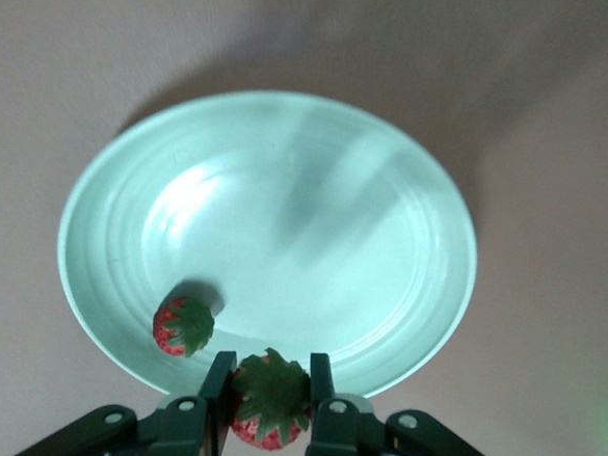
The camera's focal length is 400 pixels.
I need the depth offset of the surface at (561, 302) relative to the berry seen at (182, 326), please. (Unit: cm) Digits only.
3.7
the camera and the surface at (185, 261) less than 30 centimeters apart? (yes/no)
Yes.
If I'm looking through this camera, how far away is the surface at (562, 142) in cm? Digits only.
18.6
